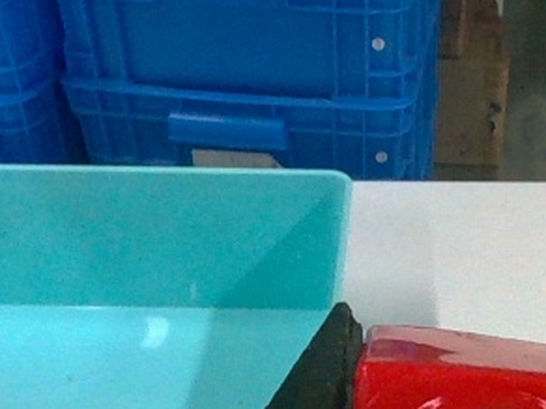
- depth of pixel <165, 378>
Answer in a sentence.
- Pixel <165, 378> is at a depth of 45.0 cm.
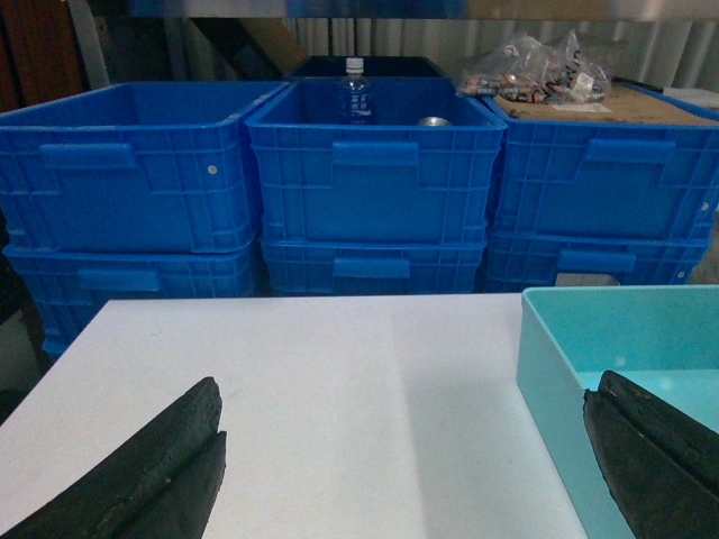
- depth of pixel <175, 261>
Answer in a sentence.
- Pixel <175, 261> is at a depth of 57.5 cm.
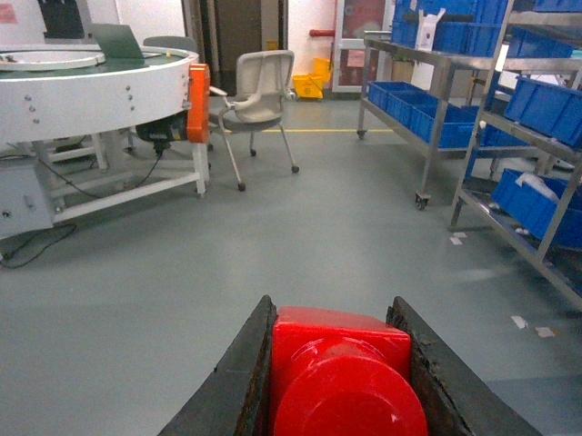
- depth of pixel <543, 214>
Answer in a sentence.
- Pixel <543, 214> is at a depth of 155.8 cm.
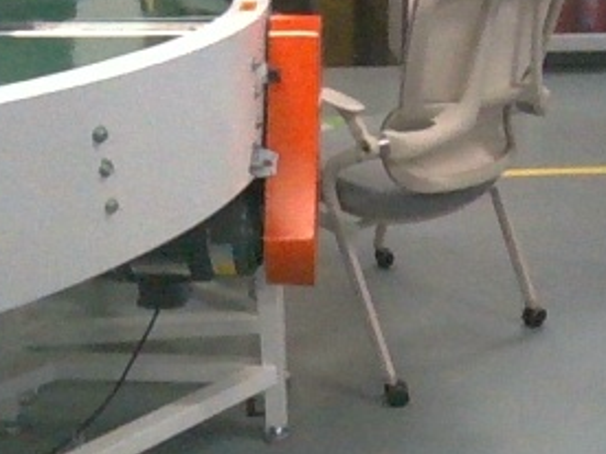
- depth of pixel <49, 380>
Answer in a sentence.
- Pixel <49, 380> is at a depth of 179.5 cm.
